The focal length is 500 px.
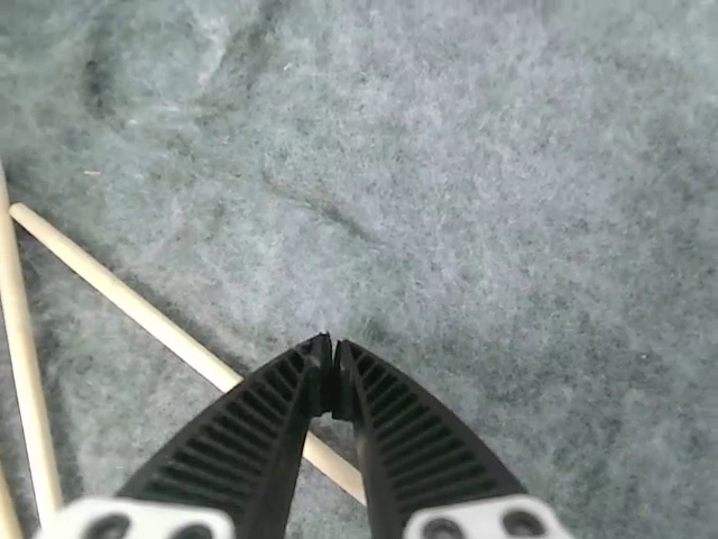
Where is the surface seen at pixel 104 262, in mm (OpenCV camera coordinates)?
(-74, -2, 142)

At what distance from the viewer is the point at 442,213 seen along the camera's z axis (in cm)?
14.3

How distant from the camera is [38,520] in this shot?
0.439 ft

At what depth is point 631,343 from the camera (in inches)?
5.41

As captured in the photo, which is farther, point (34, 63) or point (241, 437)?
point (34, 63)

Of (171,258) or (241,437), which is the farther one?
(171,258)

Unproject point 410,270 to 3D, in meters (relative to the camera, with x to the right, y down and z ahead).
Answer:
(0.011, 0.000, 0.141)

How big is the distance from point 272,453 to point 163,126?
0.335 feet

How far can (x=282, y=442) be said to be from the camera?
9.4cm

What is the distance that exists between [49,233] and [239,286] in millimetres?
55

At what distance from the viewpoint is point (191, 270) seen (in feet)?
0.465

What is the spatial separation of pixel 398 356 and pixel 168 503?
0.239ft

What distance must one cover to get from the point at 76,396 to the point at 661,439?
156 mm

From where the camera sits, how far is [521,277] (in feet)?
0.461

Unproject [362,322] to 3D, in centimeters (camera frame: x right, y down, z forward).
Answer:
(-0.2, 1.5, 13.9)

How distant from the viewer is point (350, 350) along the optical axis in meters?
0.123

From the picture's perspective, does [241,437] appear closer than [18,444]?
Yes

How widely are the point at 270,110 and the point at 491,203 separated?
70 mm

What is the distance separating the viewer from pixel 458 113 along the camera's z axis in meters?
0.147

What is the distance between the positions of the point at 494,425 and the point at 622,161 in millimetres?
82

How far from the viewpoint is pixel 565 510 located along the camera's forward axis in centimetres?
13.1
